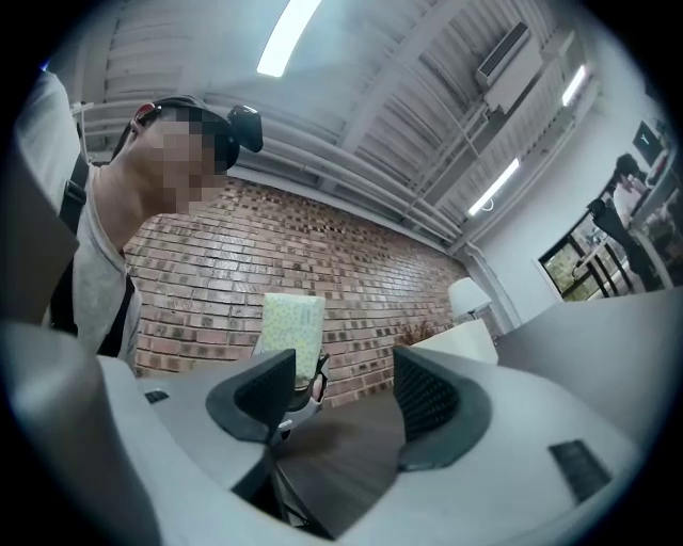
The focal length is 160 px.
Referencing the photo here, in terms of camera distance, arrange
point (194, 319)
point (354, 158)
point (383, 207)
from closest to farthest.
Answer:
point (194, 319) → point (354, 158) → point (383, 207)

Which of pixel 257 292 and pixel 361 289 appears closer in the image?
pixel 257 292

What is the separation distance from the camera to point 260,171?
1541 millimetres

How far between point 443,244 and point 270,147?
3334mm

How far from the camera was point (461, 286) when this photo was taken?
0.730 meters

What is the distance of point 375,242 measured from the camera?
1578 mm

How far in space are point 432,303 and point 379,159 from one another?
5.945ft

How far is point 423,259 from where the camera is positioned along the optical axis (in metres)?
1.974

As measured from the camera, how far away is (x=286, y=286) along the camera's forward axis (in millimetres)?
808

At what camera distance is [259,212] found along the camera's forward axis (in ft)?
3.414

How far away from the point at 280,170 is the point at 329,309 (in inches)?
66.49

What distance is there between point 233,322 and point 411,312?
116.0 centimetres

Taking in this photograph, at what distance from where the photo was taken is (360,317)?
919 mm

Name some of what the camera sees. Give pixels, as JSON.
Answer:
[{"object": "tissue pack", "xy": [290, 325]}]

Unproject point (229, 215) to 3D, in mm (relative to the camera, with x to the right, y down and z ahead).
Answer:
(-729, -357, 891)

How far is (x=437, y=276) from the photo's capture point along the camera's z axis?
1871 millimetres

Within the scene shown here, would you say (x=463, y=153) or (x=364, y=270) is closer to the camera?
(x=364, y=270)

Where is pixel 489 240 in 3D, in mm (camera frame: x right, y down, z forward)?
(2872, -598, 2487)
